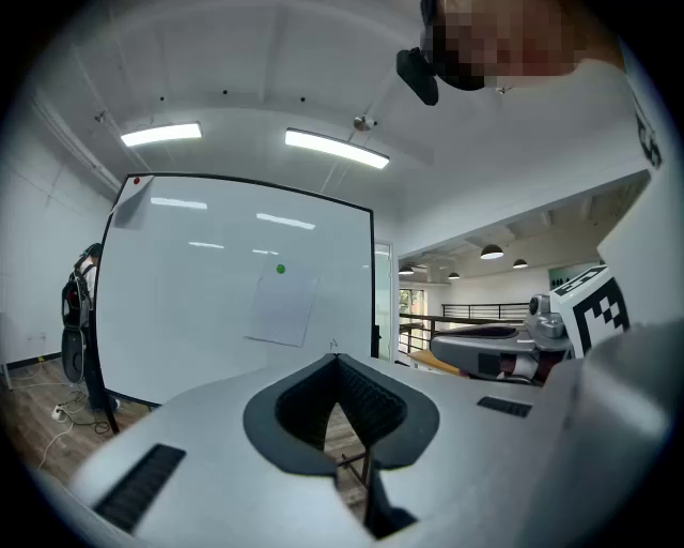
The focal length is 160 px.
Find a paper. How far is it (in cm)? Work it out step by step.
Pixel: (285, 288)
Edge pixels: (273, 341), (292, 262)
Size in pixels = √((292 - 273)² + (341 - 262)²) = 81 px
Physical size ≈ 29.0 cm
Distance = focal length · physical size / size in pixels = 160 · 29.0 / 81 = 57.3 cm
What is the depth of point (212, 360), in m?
0.406
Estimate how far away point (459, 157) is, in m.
1.989
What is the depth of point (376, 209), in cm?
320.4
